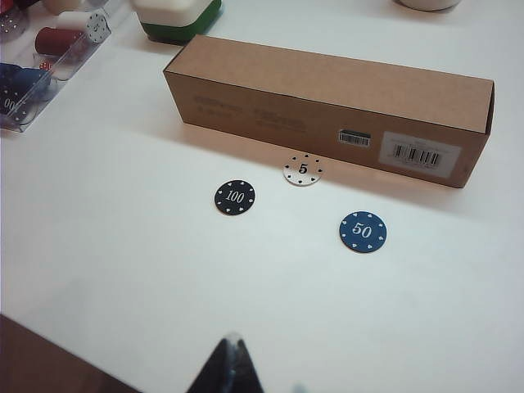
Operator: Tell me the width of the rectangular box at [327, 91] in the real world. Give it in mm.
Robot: 91 millimetres.
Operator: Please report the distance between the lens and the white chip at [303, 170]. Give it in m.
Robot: 0.356 metres.
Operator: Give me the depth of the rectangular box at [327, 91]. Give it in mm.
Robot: 320 millimetres.
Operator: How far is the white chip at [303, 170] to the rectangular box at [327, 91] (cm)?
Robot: 7.7 centimetres.
